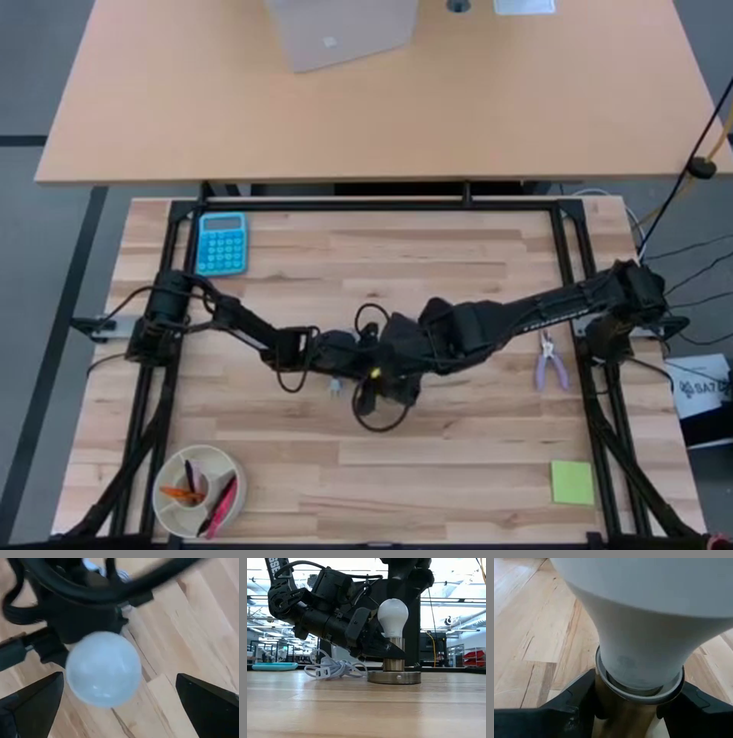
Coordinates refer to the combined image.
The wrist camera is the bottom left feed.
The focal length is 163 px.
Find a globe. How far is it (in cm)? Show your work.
Pixel: (104, 669)
Edge pixels: (66, 672), (141, 666)
Size in the image = sqrt((141 - 66)**2 + (672 - 666)**2) = 75 px
True size ~ 5.6 cm
Distance = focal length * true size / size in the image = 163 * 5.6 / 75 = 12.2 cm
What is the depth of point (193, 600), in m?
0.271
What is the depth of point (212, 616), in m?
0.270
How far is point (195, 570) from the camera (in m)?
0.274
